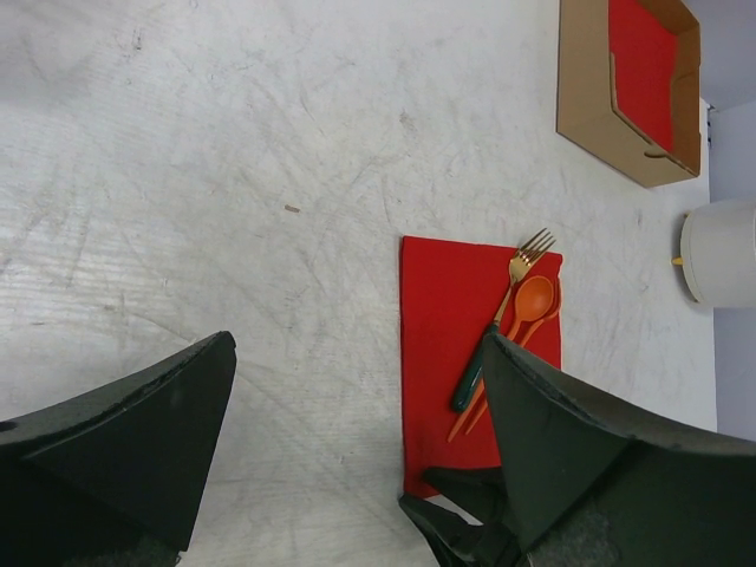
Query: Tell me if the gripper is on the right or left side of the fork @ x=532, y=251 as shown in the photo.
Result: Left.
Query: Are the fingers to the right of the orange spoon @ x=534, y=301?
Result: No.
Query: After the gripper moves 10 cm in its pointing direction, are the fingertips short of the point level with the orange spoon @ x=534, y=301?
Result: Yes.
